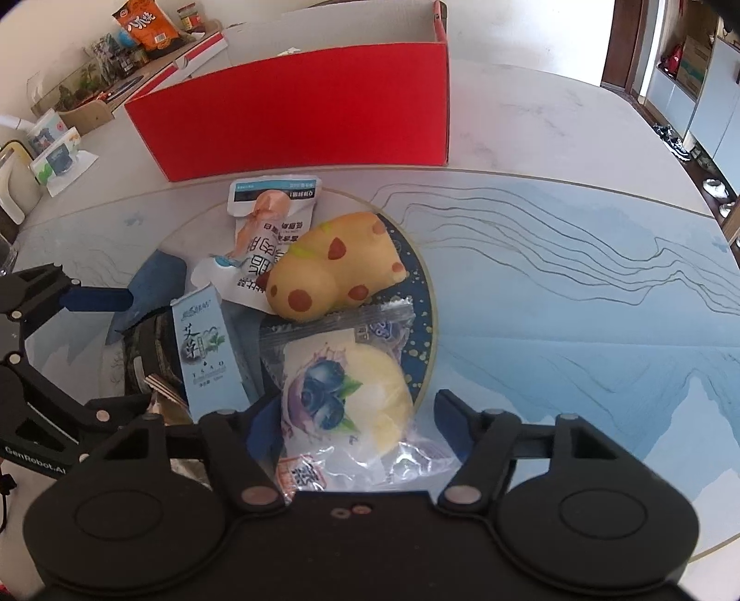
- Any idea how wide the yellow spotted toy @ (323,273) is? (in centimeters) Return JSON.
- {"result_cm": 4.5}
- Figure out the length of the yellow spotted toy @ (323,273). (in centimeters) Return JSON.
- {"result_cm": 7.1}
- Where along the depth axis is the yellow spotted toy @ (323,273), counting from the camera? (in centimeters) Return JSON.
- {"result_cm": 16.8}
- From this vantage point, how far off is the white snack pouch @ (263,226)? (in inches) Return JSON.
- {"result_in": 8.9}
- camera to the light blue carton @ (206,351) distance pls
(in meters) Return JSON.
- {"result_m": 0.164}
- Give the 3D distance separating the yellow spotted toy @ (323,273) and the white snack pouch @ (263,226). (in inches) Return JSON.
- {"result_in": 3.4}
